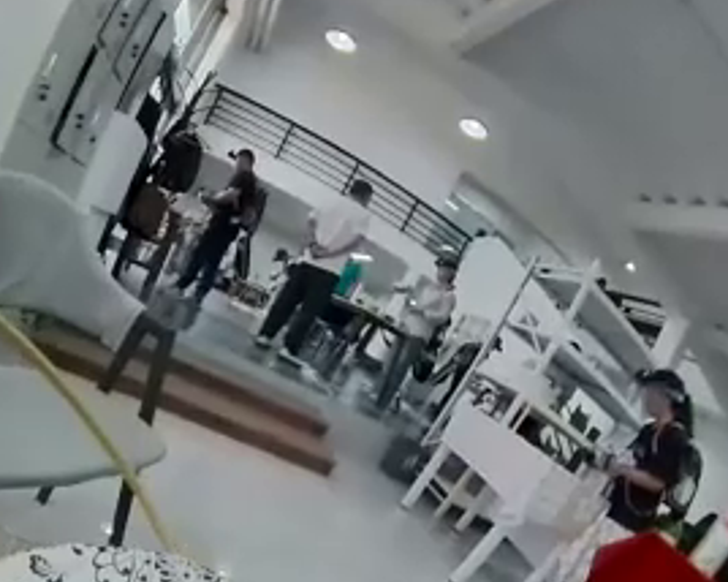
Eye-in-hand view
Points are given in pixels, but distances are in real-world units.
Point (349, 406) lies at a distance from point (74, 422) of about 253.6 centimetres.
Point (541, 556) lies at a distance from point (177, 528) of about 207.8 centimetres.
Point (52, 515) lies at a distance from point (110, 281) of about 65.4 centimetres.
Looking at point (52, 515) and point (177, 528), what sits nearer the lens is point (52, 515).
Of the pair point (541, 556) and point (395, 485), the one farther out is point (395, 485).
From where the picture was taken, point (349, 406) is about 297.1 centimetres away.
